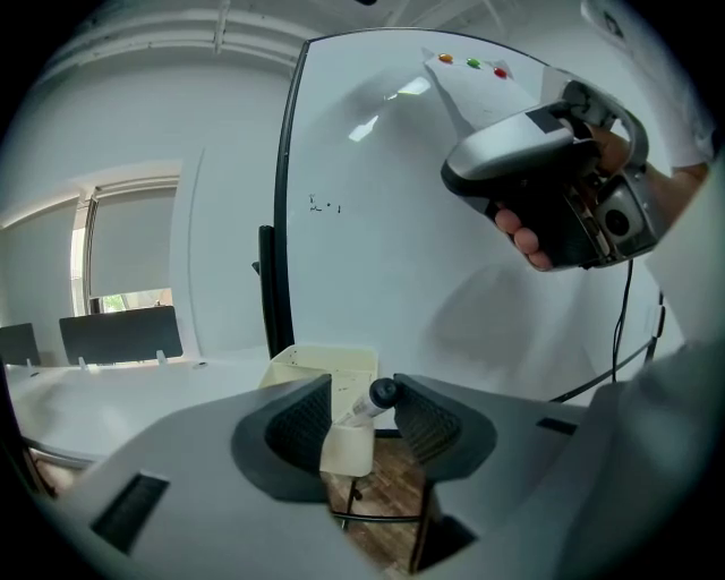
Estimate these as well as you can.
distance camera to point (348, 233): 21cm
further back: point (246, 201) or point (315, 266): point (246, 201)
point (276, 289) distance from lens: 22cm
